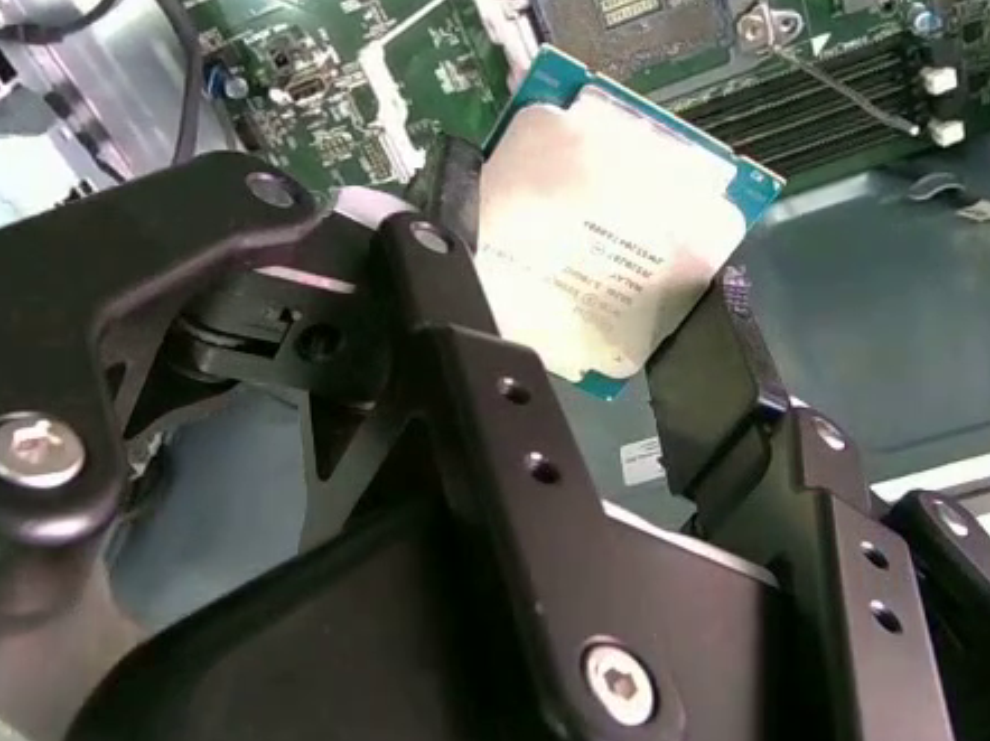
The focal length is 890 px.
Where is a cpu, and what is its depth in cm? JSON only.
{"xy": [614, 233], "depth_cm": 14.6}
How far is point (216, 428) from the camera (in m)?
0.355
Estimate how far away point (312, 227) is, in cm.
10.5
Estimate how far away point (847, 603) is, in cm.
8.4
